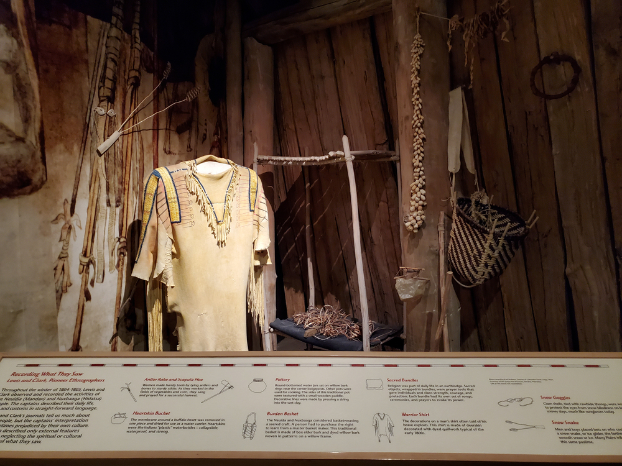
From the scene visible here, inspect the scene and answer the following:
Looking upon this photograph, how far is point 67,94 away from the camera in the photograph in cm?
163

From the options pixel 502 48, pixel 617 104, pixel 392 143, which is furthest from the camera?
pixel 392 143

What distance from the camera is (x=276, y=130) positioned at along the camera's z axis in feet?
8.41

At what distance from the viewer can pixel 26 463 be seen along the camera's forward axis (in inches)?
33.4

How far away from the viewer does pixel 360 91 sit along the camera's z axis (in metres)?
2.26

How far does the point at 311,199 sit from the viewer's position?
2488 mm

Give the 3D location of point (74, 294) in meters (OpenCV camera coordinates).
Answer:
(-1.00, 0.26, 1.64)

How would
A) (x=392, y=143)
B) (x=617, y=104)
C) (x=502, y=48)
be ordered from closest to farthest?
(x=617, y=104)
(x=502, y=48)
(x=392, y=143)

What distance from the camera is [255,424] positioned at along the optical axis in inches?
35.3

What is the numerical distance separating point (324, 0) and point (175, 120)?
3.48ft

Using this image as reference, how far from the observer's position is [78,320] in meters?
1.65

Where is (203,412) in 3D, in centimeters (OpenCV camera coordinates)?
(-25, 42, 92)

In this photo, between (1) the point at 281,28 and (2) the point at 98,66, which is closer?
(2) the point at 98,66

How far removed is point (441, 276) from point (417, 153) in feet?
1.81

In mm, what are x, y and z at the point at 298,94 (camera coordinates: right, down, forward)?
(-77, -878, 2457)

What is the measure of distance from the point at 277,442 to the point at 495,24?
187cm

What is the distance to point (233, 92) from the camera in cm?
242

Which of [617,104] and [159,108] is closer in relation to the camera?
[617,104]

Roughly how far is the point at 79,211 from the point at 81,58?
0.66 metres

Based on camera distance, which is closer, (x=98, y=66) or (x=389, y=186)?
(x=98, y=66)

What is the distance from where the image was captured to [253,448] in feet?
2.79

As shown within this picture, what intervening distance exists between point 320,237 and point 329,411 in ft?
5.33

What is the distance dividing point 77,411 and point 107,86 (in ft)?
4.70
